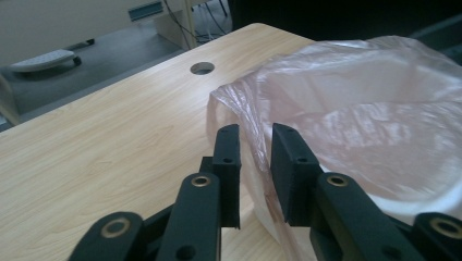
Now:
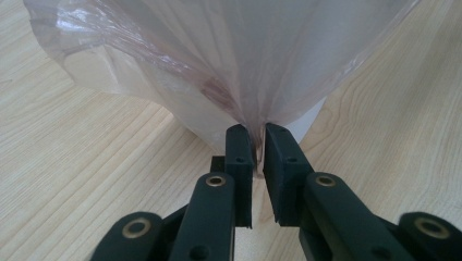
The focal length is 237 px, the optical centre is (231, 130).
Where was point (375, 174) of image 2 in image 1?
out of view
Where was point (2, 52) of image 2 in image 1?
[106, 137]
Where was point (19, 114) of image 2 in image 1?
[113, 195]
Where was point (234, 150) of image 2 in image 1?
on the gripper
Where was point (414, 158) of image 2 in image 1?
out of view
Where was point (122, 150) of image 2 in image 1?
hidden
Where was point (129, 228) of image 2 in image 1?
on the gripper
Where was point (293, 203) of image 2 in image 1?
on the gripper
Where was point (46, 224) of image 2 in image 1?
out of view
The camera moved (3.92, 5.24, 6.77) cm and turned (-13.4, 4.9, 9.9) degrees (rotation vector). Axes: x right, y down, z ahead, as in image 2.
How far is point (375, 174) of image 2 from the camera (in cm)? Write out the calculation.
Same point in image 1: out of view, so can't triangulate
Estimated depth ~ 15.9 cm
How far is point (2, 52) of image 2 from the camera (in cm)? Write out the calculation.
Same point in image 1: (106, 137)
Lens distortion: small
Corrected for the turn = (106, 137) rotated by (13.4, -4.9, -9.9) degrees = (76, 105)
Parallax in x = 76 - 2 = 74 px
Pixels from centre = 76 - 231 = -155 px
Depth = (focal length * move right - pixels from centre * move ahead) / parallax = (237 * 3.92 - (-155) * 6.77) / 74 = (929.04 - (-1049.35)) / 74 = 1978.39 / 74 = 26.7 cm
